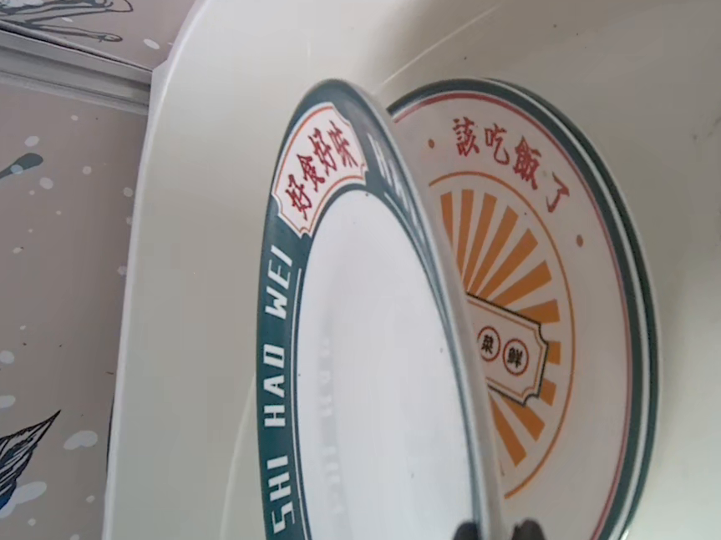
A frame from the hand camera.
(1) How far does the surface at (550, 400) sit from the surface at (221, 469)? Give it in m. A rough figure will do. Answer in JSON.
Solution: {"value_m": 0.17}
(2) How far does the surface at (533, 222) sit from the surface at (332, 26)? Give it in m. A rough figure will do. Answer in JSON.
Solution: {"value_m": 0.11}
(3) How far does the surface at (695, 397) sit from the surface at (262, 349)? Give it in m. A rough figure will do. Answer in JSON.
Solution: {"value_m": 0.16}
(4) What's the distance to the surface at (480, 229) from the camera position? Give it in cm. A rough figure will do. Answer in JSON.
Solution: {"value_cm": 20}
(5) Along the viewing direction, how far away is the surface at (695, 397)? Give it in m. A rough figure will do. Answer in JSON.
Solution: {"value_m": 0.14}
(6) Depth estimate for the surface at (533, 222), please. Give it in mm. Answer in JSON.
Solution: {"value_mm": 175}
